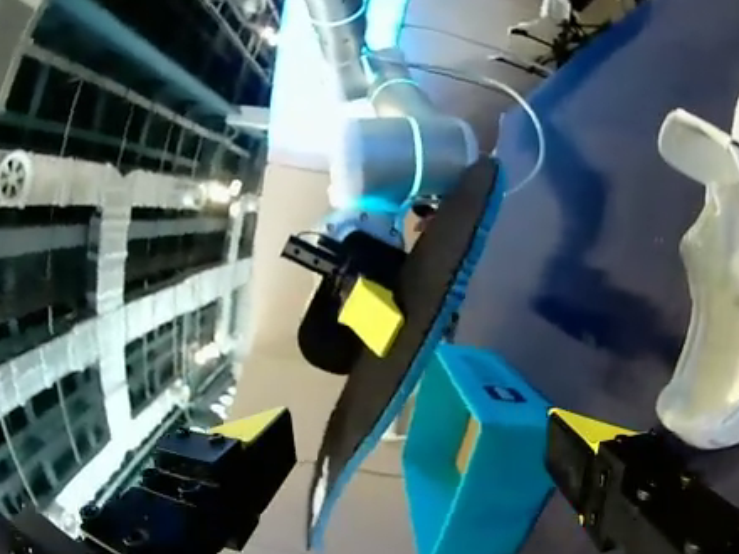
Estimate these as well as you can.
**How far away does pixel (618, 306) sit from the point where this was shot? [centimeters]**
34.9

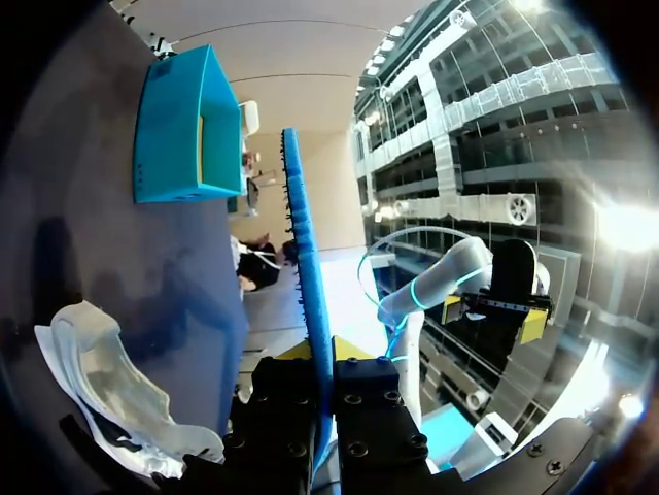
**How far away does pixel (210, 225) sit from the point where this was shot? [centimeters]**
68.7

